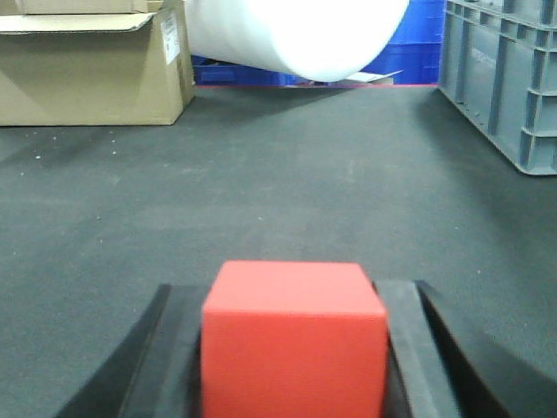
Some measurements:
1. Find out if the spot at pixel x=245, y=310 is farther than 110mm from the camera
No
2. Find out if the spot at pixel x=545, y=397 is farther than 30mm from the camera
Yes
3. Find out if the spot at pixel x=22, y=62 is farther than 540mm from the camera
Yes
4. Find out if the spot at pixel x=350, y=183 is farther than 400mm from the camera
Yes
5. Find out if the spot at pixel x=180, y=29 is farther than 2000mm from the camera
No
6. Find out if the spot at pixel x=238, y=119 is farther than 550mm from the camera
Yes
